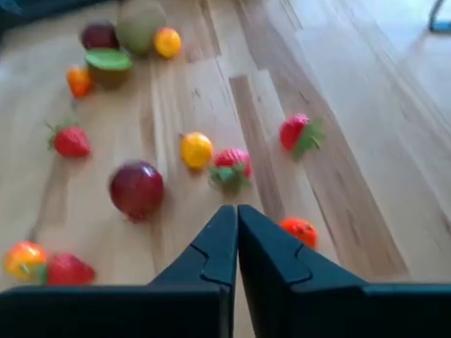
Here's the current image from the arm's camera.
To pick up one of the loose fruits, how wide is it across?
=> 4.7 cm.
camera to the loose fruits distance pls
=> 25.7 cm.
